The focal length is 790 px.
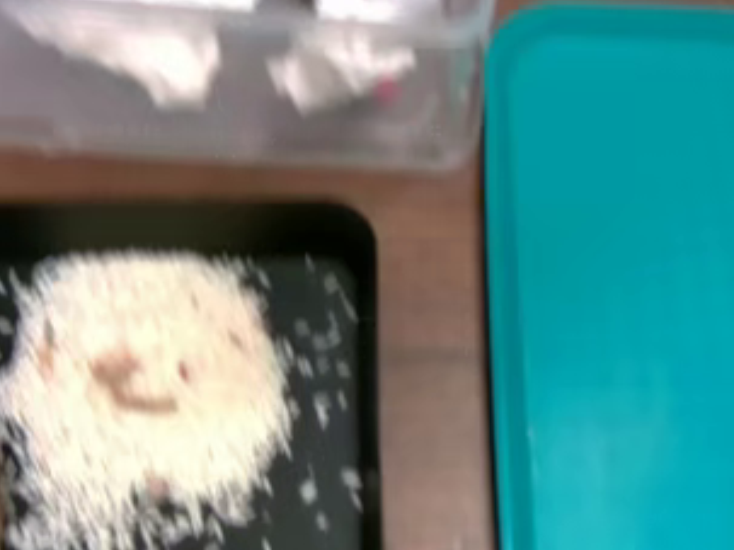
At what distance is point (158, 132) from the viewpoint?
41.1 centimetres

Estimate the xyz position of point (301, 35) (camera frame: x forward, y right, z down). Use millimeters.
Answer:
(322, -24, -93)

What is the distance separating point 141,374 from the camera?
1.177 feet

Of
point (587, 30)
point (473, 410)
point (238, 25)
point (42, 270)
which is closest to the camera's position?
point (238, 25)

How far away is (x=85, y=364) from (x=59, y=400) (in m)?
0.019

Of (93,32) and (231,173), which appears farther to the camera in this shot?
(231,173)

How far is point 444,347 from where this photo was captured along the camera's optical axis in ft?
1.206

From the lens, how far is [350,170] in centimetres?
41.0

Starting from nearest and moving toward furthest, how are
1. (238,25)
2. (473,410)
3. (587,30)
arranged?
(238,25)
(473,410)
(587,30)

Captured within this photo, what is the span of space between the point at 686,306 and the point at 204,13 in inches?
9.89

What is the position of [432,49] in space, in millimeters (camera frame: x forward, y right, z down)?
(328, 28, -91)

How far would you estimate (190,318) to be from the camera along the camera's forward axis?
0.371 meters

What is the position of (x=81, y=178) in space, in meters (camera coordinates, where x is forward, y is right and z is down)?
(0.411, -0.137, -0.046)

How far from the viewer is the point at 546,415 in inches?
13.76

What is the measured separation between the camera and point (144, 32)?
1.111 ft

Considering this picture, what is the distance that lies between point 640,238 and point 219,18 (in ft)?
0.720

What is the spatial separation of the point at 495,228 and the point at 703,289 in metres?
0.109

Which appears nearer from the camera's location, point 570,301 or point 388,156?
point 570,301

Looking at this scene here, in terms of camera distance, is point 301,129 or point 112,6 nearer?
point 112,6

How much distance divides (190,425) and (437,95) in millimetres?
183

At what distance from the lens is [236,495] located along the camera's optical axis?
33.8cm

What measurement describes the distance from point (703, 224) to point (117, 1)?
0.936 feet

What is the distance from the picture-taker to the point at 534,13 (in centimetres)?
43.2
